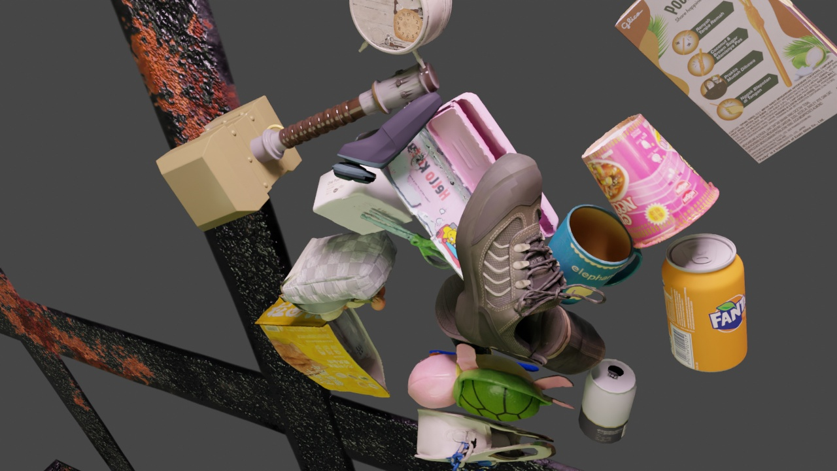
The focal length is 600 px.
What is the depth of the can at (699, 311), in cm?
65.8
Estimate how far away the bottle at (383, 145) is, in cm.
75.3
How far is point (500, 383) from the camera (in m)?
0.798
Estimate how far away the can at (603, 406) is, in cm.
81.8
